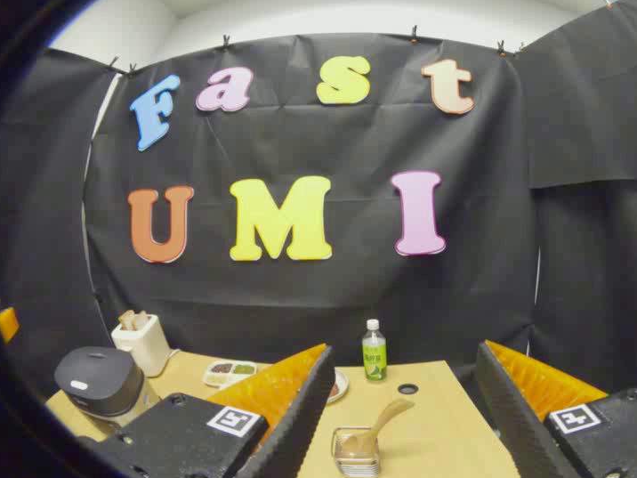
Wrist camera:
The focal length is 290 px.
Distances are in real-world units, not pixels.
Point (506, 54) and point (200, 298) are 162.9 cm apart.
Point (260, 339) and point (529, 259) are 99.6 cm apart.
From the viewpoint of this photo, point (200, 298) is 93.9 cm away.
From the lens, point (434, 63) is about 82.4 cm away.
